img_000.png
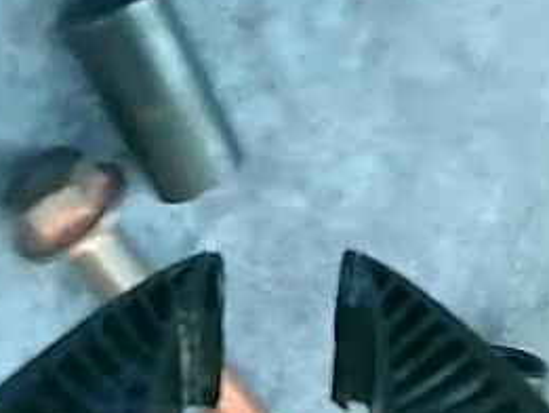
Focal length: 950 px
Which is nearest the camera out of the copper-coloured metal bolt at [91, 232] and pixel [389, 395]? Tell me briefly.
It looks like pixel [389, 395] is nearer.
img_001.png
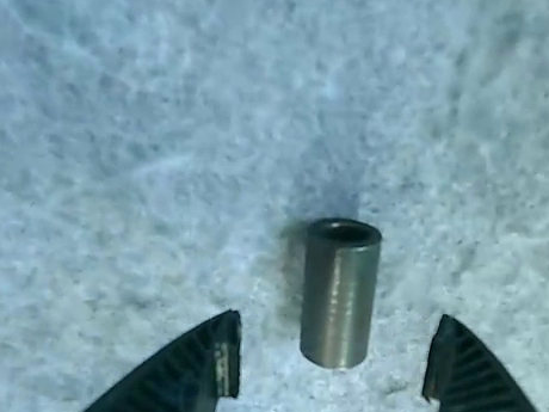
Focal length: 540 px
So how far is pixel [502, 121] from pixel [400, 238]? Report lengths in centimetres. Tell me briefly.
Roughly 3.8 cm in a straight line.
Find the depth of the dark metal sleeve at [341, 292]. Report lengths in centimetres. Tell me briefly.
I'd estimate 12.5 cm.
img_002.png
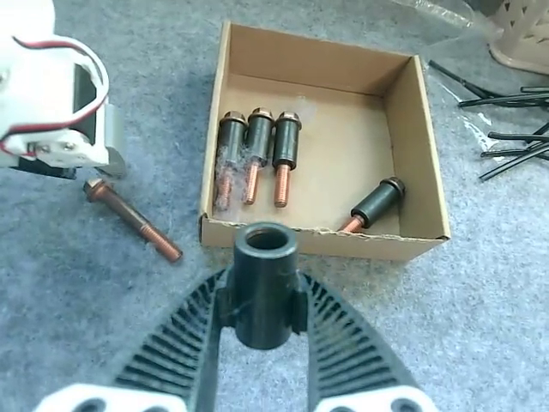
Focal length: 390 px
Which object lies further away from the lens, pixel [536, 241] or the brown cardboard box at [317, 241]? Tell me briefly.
Pixel [536, 241] lies farther out.
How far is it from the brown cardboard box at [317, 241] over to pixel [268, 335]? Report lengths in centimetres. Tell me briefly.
About 12.2 cm, straight-line.
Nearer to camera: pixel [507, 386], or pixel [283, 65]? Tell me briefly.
pixel [507, 386]
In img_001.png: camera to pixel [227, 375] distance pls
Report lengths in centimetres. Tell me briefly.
Roughly 11.2 cm.
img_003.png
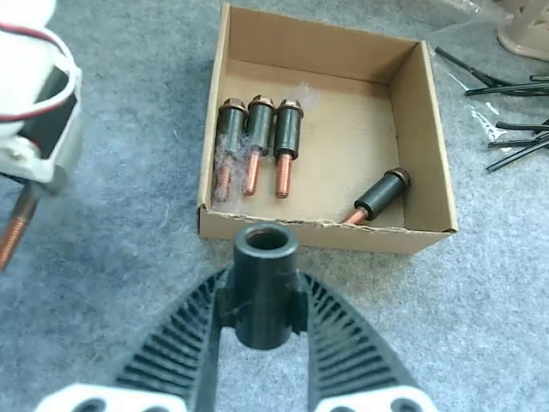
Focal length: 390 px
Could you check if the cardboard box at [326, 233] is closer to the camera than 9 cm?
nope
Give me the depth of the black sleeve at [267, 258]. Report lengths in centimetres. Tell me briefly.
10.4 cm, roughly.
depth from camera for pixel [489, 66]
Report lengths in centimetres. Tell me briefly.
Maybe 37.4 cm.
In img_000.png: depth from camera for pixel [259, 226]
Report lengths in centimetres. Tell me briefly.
The camera is 18.1 cm from pixel [259, 226].
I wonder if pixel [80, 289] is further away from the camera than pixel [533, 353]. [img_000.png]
nope
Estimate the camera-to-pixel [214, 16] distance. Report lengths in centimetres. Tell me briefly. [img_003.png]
Looks like 32.5 cm.
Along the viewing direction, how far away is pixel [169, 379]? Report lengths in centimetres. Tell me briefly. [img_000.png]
About 11.2 cm from the camera.
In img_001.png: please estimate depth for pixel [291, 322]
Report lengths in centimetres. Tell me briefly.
I'd say 14.4 cm.
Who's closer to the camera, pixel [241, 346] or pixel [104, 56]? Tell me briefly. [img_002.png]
I'd say pixel [241, 346].
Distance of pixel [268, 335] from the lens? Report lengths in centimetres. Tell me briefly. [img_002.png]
12.1 cm or so.
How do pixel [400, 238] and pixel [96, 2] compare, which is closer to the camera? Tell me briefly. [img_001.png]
The nearer one is pixel [96, 2].
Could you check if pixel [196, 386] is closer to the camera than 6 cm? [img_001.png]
nope
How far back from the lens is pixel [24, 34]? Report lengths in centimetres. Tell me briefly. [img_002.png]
Looks like 14.4 cm.
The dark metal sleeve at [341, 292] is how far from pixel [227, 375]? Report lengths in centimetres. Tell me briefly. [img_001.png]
Close to 3.3 cm.
